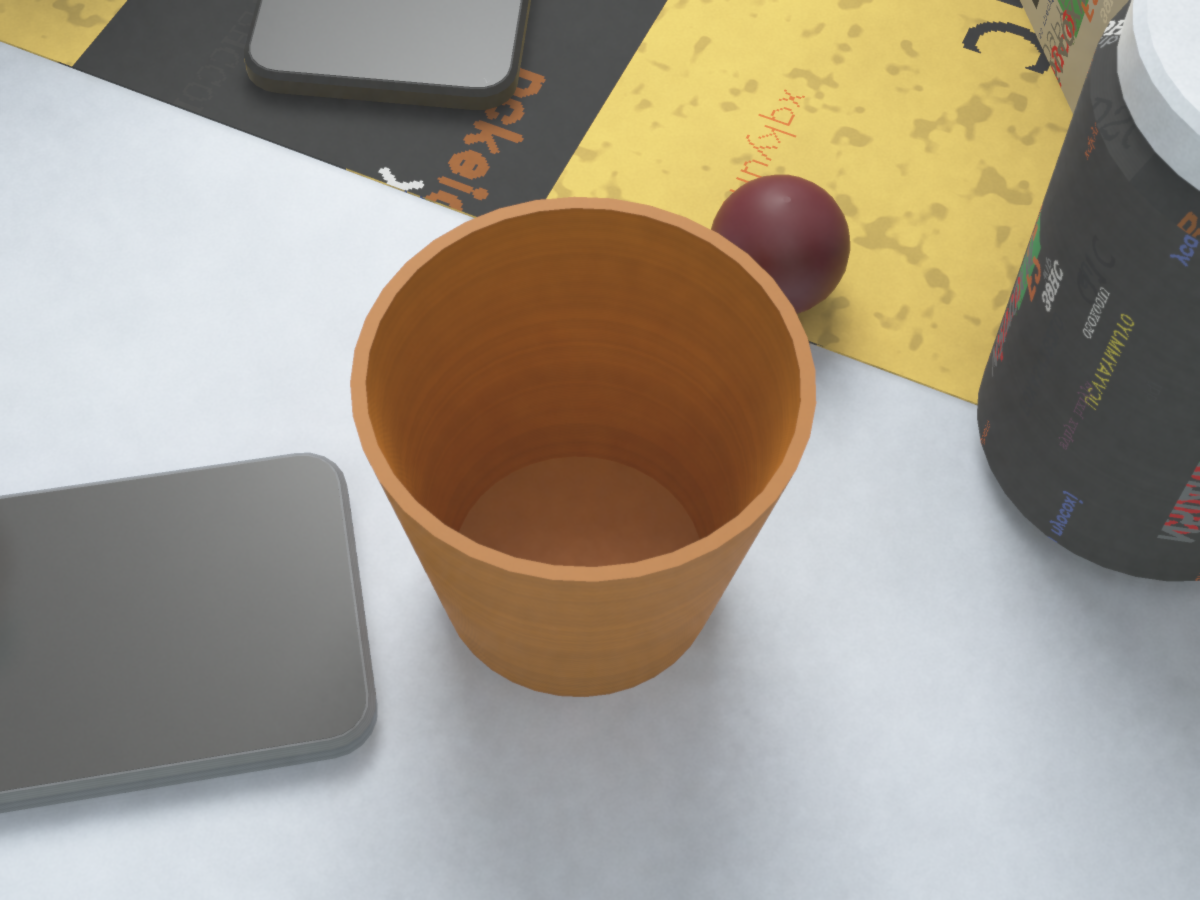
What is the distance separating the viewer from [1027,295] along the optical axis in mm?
398

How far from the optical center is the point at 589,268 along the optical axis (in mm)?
396

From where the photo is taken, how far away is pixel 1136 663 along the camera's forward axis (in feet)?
1.37

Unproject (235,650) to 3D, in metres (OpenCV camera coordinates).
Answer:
(-0.080, 0.044, 0.406)

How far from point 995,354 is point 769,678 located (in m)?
0.09

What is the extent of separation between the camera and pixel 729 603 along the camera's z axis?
0.42 meters

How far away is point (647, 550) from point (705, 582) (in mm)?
66

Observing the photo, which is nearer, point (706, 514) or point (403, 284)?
point (403, 284)

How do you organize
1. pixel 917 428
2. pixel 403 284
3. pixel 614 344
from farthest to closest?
1. pixel 917 428
2. pixel 614 344
3. pixel 403 284

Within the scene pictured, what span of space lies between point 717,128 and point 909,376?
0.302ft

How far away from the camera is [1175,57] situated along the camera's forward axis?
33.0 cm

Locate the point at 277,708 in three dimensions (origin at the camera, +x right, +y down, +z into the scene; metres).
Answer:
(-0.069, 0.055, 0.399)

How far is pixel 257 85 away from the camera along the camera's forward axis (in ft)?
1.65

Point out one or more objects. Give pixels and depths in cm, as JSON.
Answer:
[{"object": "ball", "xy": [789, 235], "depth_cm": 44.0}]

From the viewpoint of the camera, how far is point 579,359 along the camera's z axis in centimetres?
41.6

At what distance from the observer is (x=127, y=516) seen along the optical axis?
42.3 cm

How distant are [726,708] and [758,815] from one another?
26mm

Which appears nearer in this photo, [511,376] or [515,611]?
[515,611]
